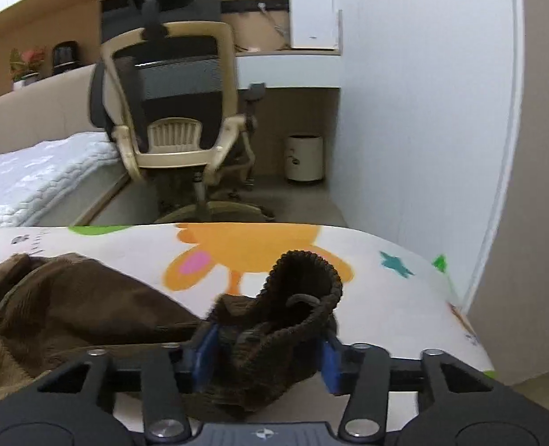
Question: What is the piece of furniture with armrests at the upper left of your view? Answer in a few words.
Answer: An office chair

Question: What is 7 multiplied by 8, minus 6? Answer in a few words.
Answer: 50

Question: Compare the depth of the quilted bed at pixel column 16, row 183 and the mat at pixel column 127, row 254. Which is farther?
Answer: The quilted bed.

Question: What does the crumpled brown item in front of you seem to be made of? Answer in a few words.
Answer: Soft fabric

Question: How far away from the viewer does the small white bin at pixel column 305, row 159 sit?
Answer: Approx. 73.5 inches.

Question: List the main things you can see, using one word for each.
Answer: chair, cloth, bed, bin, gripper, table

